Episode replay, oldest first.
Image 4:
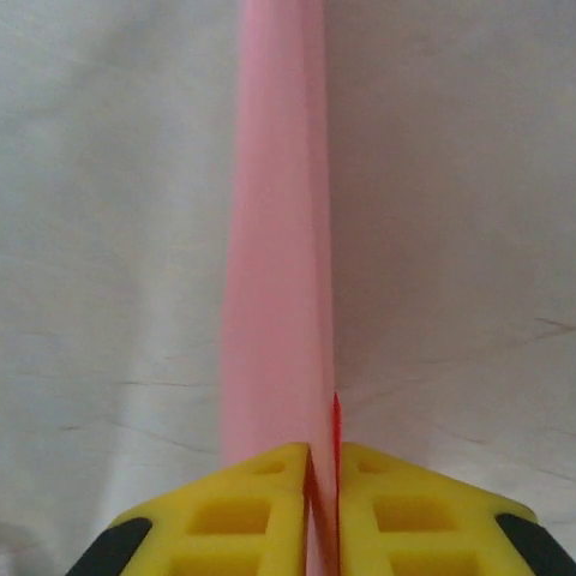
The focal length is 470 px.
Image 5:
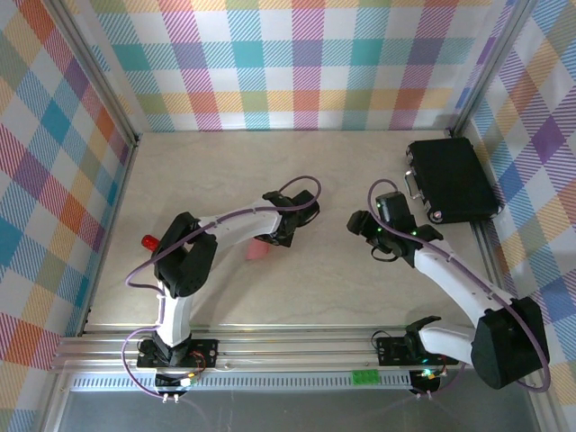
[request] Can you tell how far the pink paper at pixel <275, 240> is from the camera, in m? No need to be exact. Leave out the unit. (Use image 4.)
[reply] 0.15
